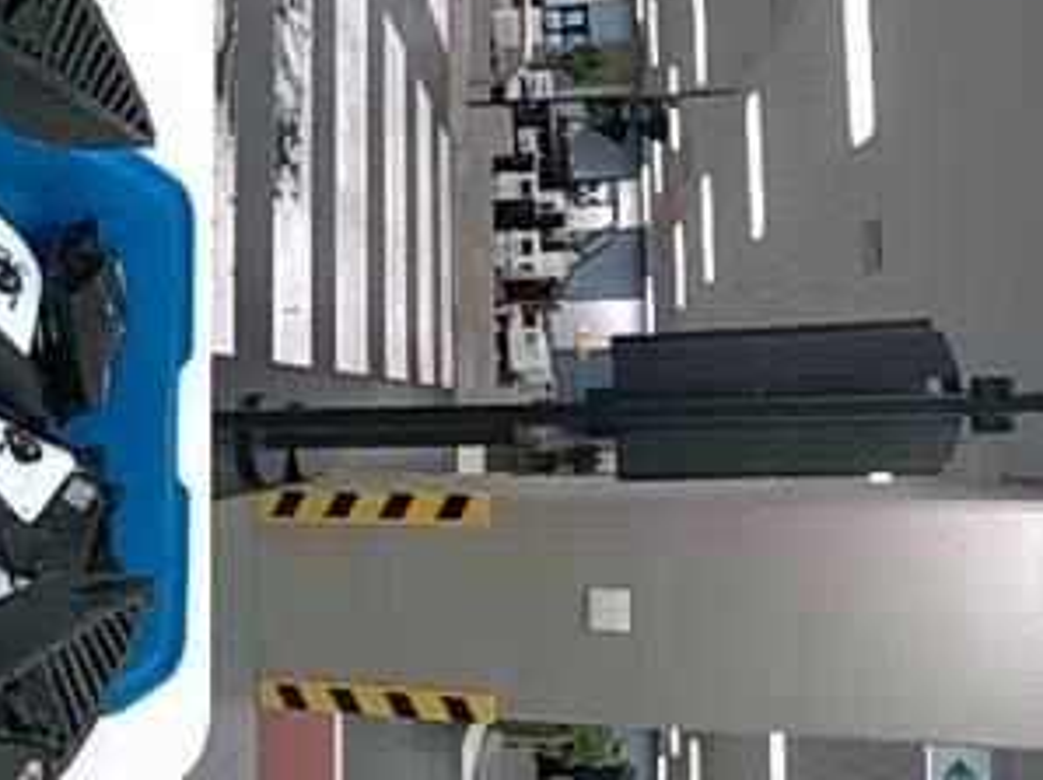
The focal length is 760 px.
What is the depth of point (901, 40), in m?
3.779
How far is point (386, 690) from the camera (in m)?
2.449
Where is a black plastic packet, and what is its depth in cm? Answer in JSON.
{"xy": [82, 334], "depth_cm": 42.5}
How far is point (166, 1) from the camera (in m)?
0.632
